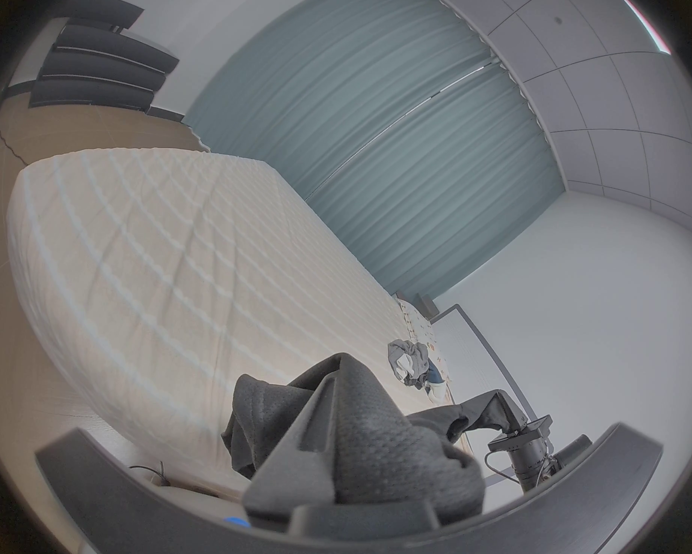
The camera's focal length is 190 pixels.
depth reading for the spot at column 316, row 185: 5.3 feet.
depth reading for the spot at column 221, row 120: 4.4 feet.
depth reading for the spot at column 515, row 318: 4.0 feet.
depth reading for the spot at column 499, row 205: 5.3 feet.
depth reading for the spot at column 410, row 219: 5.7 feet.
